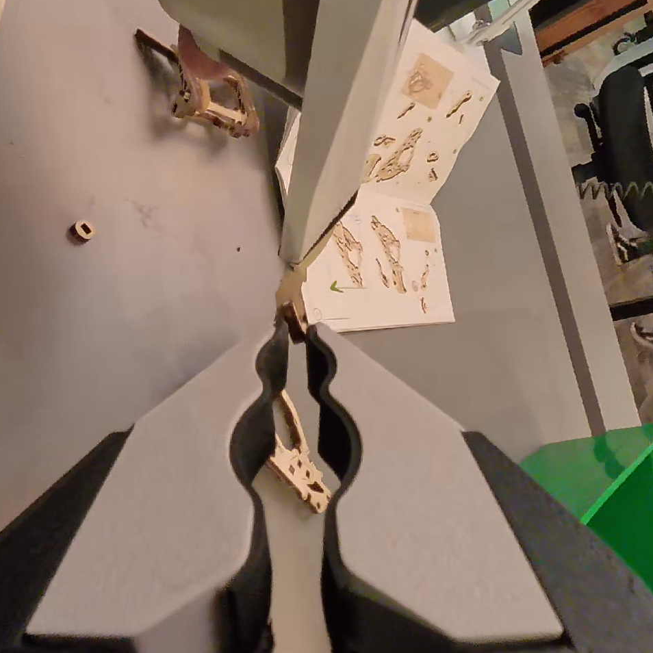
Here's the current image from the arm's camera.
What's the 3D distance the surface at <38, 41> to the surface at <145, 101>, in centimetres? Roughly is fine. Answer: 5 cm
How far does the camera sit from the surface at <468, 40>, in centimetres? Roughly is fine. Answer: 51 cm
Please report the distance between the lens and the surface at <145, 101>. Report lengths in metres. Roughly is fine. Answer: 0.25 m
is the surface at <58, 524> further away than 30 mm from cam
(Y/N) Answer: Y
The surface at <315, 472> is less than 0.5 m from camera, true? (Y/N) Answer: Y
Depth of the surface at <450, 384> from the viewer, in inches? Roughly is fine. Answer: 15 in
